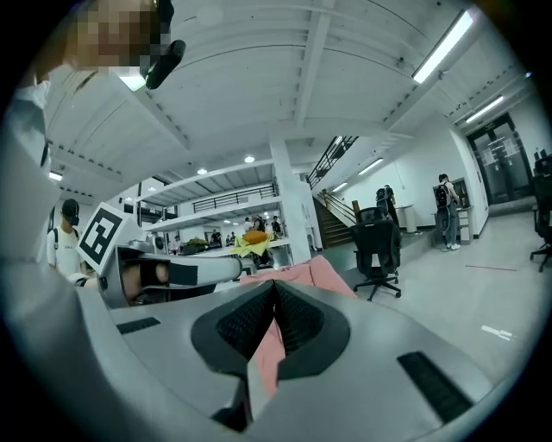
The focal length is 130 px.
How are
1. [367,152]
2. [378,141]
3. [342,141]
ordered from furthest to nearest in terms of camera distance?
[342,141] → [367,152] → [378,141]

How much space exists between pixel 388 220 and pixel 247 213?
171.7 centimetres

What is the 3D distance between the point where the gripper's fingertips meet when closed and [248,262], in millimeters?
1351

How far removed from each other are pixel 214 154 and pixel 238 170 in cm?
120.3

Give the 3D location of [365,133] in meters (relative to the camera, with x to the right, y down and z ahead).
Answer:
(1.750, -1.677, 1.961)

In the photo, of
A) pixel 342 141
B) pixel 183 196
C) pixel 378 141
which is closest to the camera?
pixel 183 196

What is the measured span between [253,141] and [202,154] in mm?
942

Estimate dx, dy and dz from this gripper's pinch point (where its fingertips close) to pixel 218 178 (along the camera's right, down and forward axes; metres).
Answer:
(-0.649, -0.528, 1.289)

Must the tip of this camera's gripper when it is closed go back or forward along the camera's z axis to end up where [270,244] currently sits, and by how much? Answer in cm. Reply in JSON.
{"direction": "forward", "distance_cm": 108.8}

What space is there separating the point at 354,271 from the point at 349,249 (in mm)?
1627

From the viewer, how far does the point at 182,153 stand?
6.125 ft

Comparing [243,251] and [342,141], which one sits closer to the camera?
[243,251]

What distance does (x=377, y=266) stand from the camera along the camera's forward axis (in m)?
1.24

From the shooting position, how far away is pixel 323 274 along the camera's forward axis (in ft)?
2.72

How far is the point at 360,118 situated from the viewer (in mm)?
1855

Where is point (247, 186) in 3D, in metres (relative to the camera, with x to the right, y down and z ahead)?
(-0.417, -0.490, 1.856)

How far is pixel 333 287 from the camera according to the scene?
2.422 ft

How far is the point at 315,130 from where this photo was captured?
1.90 m

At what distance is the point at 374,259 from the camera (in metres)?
1.26

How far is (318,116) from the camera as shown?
182.3 centimetres

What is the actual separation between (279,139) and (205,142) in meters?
1.25

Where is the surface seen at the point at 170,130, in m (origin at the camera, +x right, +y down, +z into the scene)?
(-1.452, -1.224, 1.290)

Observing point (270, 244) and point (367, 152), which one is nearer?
point (270, 244)

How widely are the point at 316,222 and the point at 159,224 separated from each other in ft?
11.61

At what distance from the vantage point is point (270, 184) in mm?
1876

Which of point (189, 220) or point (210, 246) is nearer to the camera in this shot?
point (189, 220)

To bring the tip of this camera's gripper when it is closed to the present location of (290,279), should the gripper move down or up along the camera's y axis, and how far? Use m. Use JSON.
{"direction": "down", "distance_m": 0.341}
